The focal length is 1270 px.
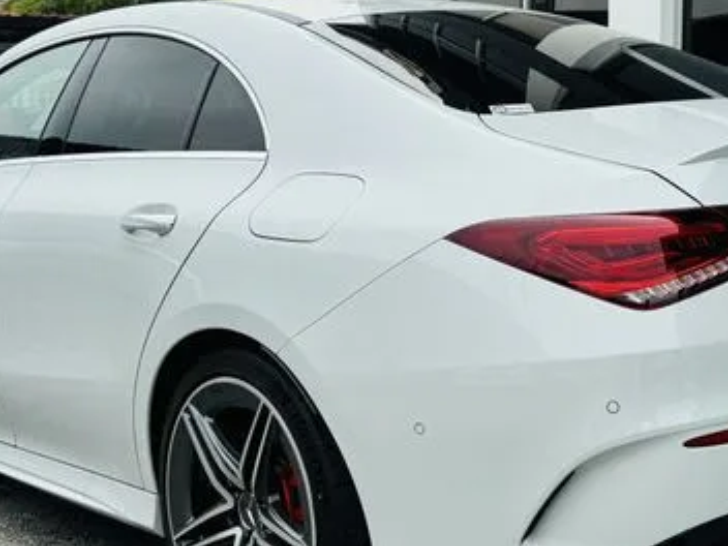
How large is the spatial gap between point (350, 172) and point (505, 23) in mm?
807

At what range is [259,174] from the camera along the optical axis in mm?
2621

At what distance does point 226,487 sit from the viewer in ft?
8.71

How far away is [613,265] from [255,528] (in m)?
1.02

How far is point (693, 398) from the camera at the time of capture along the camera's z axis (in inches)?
75.7

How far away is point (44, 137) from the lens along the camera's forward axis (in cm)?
348

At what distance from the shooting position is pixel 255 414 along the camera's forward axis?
255 centimetres

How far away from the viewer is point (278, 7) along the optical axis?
9.76 feet

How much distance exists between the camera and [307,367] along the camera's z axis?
2331 millimetres

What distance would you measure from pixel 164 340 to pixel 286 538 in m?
0.52

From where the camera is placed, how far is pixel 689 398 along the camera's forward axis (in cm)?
192

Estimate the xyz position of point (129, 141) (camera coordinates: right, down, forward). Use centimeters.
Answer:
(-57, -32, 313)

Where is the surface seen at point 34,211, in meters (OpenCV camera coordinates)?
(-0.84, -0.16, 3.29)

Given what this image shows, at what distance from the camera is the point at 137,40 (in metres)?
3.28

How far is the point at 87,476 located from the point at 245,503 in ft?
2.33

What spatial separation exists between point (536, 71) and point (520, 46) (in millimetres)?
184

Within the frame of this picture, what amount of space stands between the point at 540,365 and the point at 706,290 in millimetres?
284

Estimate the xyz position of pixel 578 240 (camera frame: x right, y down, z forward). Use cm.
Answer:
(34, -5, 201)
